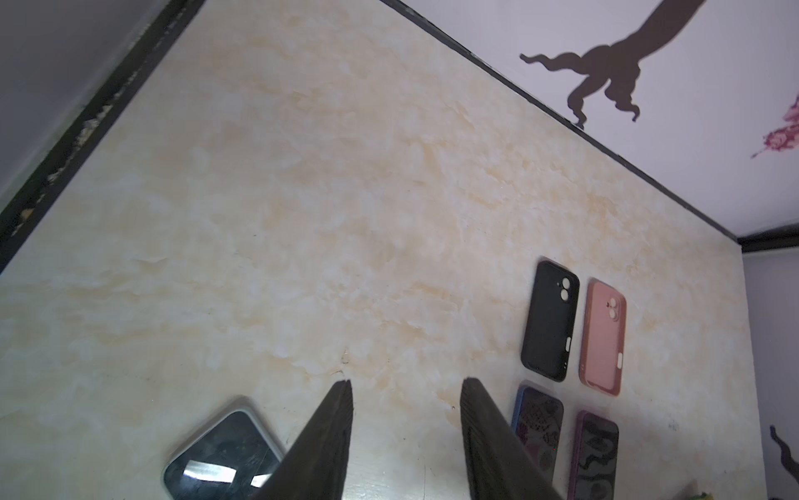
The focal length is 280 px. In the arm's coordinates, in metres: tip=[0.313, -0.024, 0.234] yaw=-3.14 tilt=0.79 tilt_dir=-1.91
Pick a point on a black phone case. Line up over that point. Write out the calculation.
Black phone case: pixel (550, 318)
Where the gripper would land: (332, 345)
Offset right in the picture ≈ 0.309 m
Offset up in the picture ≈ 0.026 m
Picture right, in the arm's axes = (cos(yaw), sin(yaw)) = (cos(-3.14), sin(-3.14)) = (-1.000, -0.002)
Picture up, in the arm's axes = (-sin(yaw), cos(yaw)) = (0.002, -1.000)
Move = offset right × picture right + offset up × picture up = 0.309 × (-1.000, -0.002) + 0.026 × (0.002, -1.000) = (-0.309, -0.027) m
Target = tip + move = (0.313, -0.024) + (-0.309, -0.027) = (0.004, -0.051) m
Length of the move = √((-0.309)² + (-0.027)²) = 0.310 m
Lined up before moving (within 0.02 m)? 0.310 ≥ 0.02, so no
